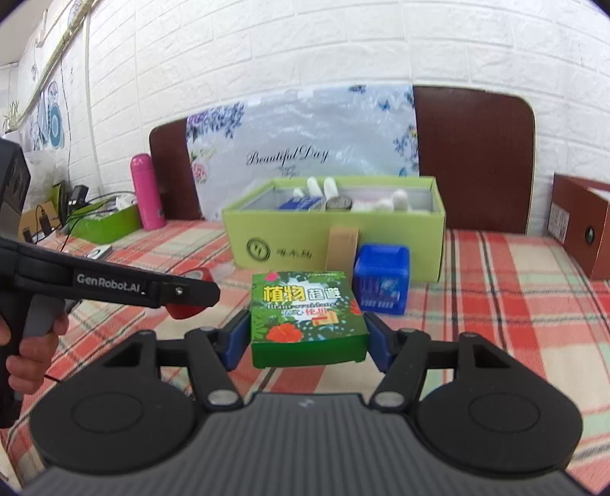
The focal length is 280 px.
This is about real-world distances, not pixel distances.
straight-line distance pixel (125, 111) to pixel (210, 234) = 21.2 in
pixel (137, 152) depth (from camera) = 27.3 in
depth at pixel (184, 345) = 3.3 in
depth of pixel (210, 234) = 21.4 in
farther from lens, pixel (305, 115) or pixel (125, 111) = pixel (125, 111)
